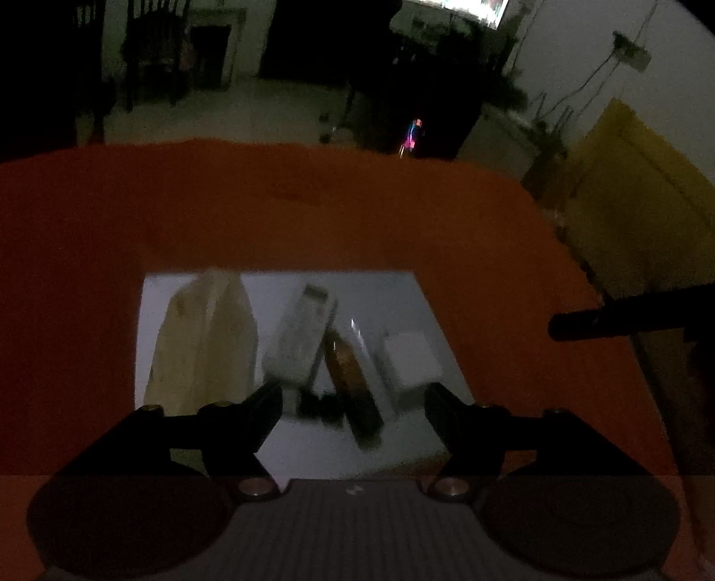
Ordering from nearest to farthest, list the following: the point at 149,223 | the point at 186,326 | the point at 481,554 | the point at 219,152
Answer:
the point at 481,554, the point at 186,326, the point at 149,223, the point at 219,152

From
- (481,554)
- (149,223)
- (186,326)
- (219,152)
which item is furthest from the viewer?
(219,152)

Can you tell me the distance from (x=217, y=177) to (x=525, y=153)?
3.185 feet

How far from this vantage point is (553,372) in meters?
0.466

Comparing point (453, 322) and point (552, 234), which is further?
point (552, 234)

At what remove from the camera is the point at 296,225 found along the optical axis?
51.2cm

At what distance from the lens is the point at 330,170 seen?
642mm

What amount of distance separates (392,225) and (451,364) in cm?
28.9

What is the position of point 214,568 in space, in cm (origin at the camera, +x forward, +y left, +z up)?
(3.5, 2.1, -3.8)

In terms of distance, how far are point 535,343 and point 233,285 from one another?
1.512 ft

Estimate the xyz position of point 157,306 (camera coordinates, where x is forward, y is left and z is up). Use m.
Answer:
(0.333, 0.223, 0.006)

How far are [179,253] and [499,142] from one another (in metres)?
1.144

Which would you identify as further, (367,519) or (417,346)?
(417,346)

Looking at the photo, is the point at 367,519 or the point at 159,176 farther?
the point at 159,176

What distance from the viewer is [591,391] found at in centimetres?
46.5

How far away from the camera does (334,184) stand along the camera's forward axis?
61.2 centimetres

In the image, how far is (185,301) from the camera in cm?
28.8

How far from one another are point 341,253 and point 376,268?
0.057m

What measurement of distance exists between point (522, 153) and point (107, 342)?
1226mm

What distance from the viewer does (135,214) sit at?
429 millimetres

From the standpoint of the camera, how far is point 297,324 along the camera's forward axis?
348 millimetres

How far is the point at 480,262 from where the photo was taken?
1.913 feet

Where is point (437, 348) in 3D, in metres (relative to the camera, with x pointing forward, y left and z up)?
(0.399, -0.101, -0.045)
